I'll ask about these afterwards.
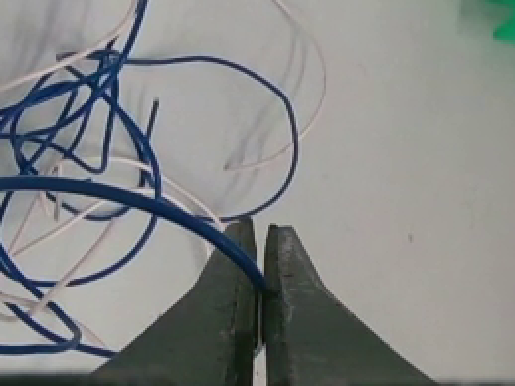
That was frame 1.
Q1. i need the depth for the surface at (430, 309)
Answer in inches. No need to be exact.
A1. 14 inches.

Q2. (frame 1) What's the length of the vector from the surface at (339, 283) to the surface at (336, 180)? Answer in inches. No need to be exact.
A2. 2 inches.

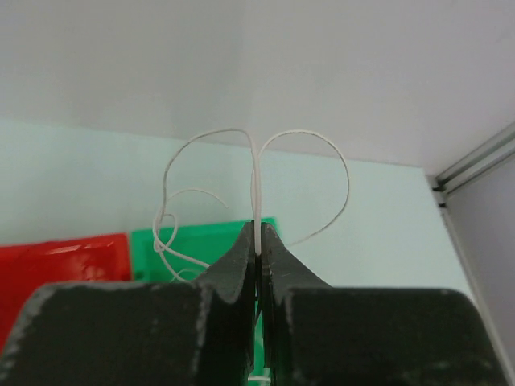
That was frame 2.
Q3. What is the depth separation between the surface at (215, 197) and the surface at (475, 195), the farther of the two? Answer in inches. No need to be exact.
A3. 5 inches.

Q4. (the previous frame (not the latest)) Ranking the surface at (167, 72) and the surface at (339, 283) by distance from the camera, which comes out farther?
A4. The surface at (339, 283).

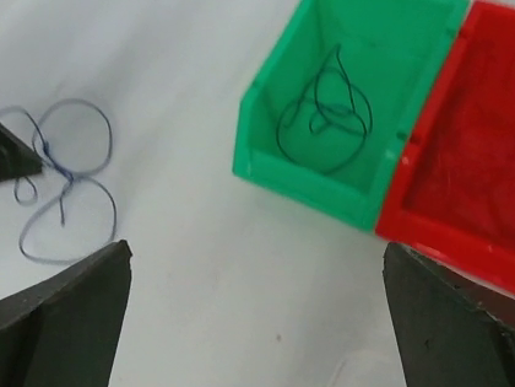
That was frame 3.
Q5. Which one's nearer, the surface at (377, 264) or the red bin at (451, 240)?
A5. The red bin at (451, 240).

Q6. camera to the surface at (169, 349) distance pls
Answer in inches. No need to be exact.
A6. 15 inches.

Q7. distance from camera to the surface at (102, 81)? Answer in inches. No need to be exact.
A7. 19 inches.

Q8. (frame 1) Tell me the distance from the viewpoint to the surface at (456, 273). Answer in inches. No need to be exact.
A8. 15 inches.

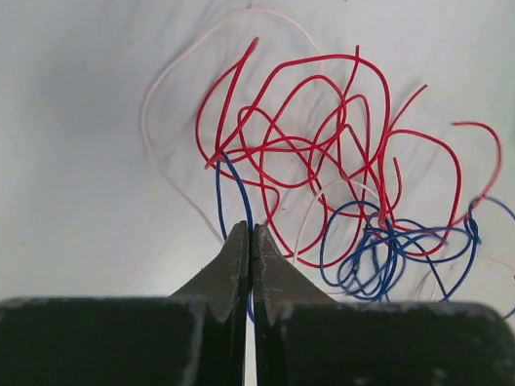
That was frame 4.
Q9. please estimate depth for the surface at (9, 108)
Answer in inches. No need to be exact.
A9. 7 inches.

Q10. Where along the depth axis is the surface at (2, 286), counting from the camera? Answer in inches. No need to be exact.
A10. 7 inches.

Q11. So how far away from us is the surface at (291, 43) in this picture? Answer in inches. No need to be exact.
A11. 8 inches.

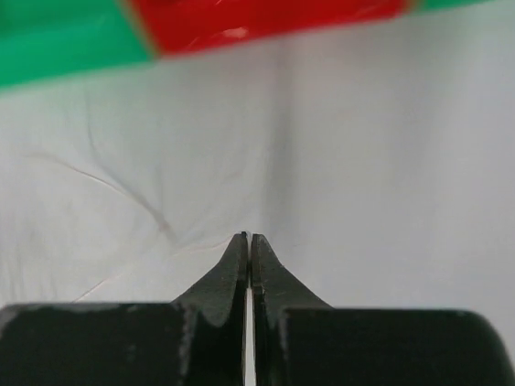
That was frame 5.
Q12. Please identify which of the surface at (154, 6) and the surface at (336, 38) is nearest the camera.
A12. The surface at (154, 6).

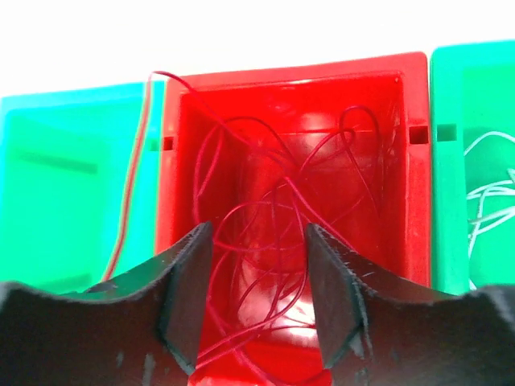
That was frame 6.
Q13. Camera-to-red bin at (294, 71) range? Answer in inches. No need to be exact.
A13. 5 inches.

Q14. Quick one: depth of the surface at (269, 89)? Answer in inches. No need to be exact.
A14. 6 inches.

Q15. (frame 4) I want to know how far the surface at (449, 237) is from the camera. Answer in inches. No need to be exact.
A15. 11 inches.

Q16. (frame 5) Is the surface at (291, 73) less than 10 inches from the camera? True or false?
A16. True.

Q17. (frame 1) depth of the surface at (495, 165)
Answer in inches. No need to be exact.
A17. 15 inches.

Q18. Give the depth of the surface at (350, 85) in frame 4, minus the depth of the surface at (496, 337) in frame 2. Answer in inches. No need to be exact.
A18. -8 inches.

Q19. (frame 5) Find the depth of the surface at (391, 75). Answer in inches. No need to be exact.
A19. 8 inches.

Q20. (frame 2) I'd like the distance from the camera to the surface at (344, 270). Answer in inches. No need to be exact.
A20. 14 inches.

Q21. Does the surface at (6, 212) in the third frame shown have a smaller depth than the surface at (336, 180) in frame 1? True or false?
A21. False.

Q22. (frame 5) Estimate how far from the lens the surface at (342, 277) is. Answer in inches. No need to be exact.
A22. 9 inches.

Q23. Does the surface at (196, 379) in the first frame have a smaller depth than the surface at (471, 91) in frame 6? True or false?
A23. True.

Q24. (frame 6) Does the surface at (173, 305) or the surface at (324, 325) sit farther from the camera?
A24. The surface at (324, 325).

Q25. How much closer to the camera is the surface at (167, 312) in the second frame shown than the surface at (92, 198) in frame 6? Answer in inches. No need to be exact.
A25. 9 inches.

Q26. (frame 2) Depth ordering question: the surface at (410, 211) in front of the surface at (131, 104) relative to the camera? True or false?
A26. False.

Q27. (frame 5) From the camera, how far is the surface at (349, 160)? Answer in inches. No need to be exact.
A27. 8 inches.

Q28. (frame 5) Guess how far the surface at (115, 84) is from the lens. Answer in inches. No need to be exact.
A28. 9 inches.

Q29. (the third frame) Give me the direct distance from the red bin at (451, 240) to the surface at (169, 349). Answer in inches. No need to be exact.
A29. 9 inches.

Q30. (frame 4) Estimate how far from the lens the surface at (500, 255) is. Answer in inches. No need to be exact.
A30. 12 inches.

